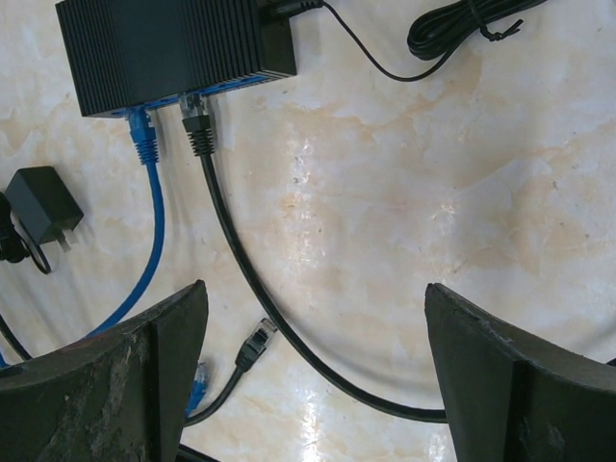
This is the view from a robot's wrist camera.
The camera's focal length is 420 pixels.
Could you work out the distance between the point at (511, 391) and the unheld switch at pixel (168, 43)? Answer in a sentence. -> distance from the point at (511, 391) to the unheld switch at pixel (168, 43) is roughly 8.7 inches
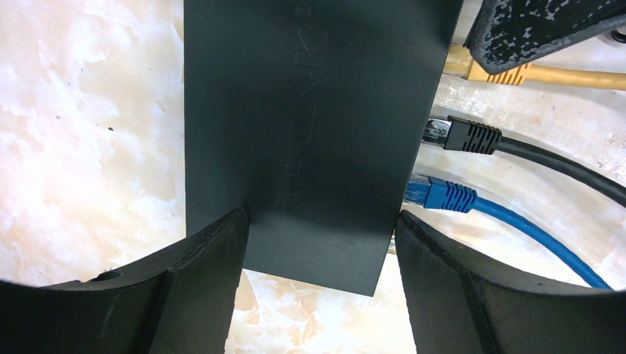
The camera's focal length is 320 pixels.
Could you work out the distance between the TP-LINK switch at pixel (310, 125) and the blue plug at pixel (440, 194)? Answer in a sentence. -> distance from the TP-LINK switch at pixel (310, 125) to the blue plug at pixel (440, 194) is roughly 2.6 inches
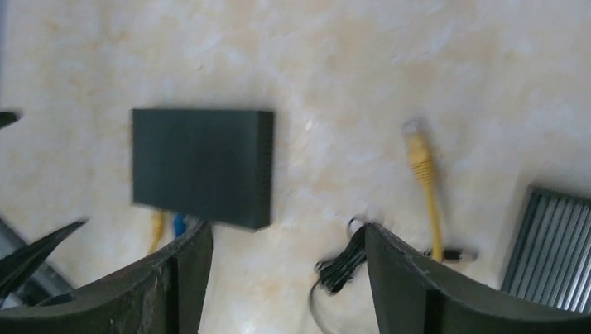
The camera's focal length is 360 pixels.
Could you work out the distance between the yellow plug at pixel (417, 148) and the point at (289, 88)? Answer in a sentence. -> distance from the yellow plug at pixel (417, 148) to the point at (289, 88) is roughly 4.5 inches
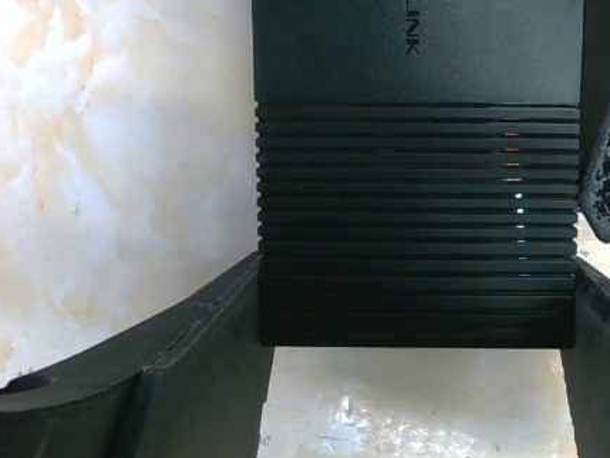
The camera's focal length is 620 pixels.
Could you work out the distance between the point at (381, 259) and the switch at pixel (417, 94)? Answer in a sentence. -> distance from the point at (381, 259) to the switch at pixel (417, 94) is roughly 1.3 inches
